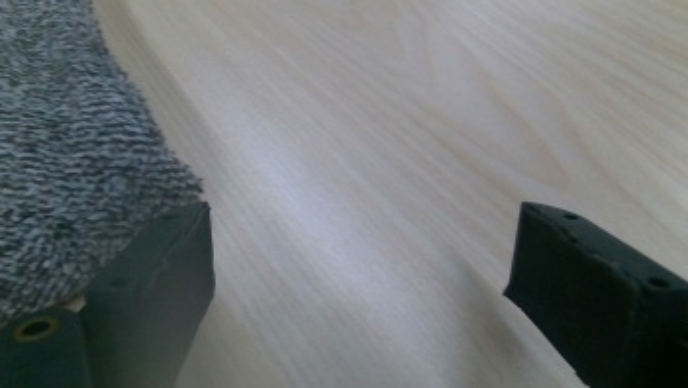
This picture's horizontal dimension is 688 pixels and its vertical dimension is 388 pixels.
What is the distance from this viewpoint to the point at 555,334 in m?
0.081

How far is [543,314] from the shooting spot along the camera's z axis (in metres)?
0.085

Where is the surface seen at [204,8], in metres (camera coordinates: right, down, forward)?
(-0.057, -0.076, 0.174)

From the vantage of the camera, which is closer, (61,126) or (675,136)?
(61,126)

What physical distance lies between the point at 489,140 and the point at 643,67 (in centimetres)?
7.3

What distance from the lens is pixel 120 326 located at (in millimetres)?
59

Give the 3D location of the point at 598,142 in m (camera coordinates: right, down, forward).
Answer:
(0.084, -0.017, 0.144)

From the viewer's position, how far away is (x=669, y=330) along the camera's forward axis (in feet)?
0.208

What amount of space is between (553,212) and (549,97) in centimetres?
8.3

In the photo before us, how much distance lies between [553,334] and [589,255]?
1.9 cm

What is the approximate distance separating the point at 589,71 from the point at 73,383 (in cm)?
17.9

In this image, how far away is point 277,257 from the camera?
0.119 m

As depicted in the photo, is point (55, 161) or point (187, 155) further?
point (187, 155)

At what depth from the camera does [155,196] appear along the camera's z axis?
0.109m

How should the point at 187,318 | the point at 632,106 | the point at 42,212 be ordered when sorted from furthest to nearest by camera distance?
the point at 632,106, the point at 42,212, the point at 187,318

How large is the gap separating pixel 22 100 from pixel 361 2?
128 millimetres

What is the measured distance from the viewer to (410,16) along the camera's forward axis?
0.573ft

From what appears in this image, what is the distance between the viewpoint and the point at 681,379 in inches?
2.50

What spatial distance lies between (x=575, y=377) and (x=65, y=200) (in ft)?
0.440

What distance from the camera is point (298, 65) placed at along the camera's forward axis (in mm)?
158

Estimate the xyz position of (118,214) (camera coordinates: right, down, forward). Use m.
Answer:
(-0.058, 0.005, 0.107)

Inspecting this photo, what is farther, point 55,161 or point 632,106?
point 632,106

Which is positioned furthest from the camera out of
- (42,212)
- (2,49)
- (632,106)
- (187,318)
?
(632,106)
